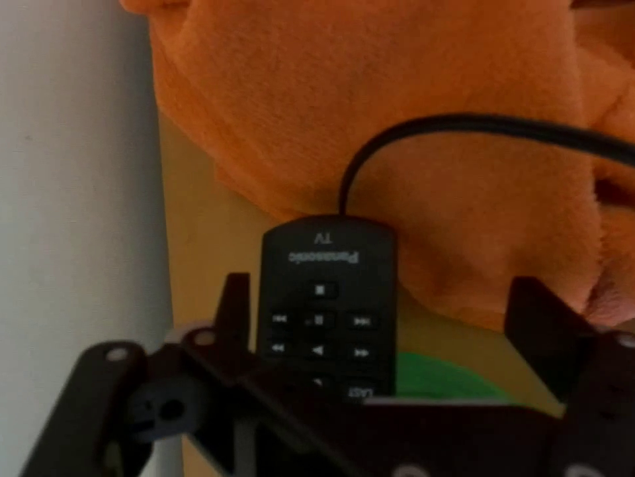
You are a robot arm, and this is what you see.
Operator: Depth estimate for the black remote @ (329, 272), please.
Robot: About 6.2 inches.
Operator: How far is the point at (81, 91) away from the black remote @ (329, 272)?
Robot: About 8.0 inches, straight-line.
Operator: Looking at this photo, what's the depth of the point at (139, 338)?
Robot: It's about 10.7 inches away.
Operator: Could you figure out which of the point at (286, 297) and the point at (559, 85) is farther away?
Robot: I'd go with the point at (286, 297).
